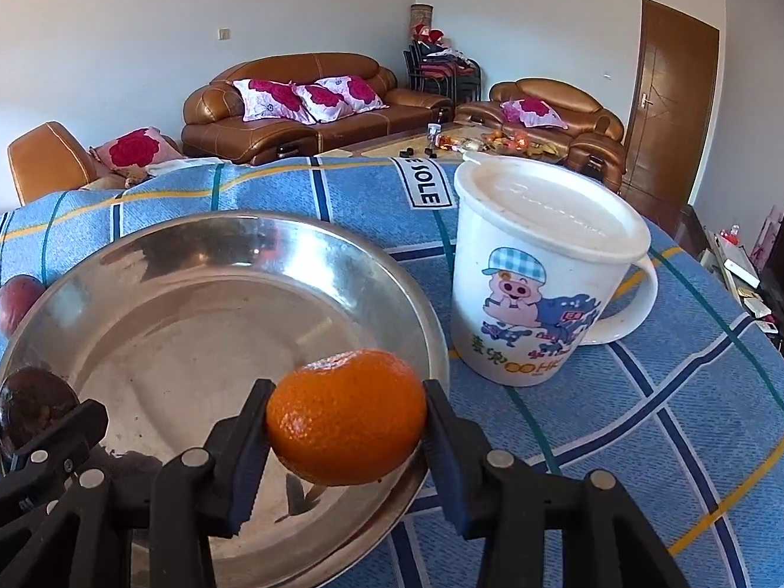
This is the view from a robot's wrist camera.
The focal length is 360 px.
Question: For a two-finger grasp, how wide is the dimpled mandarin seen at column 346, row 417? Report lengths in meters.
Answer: 0.044 meters

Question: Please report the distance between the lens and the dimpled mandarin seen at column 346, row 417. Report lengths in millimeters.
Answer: 88 millimeters

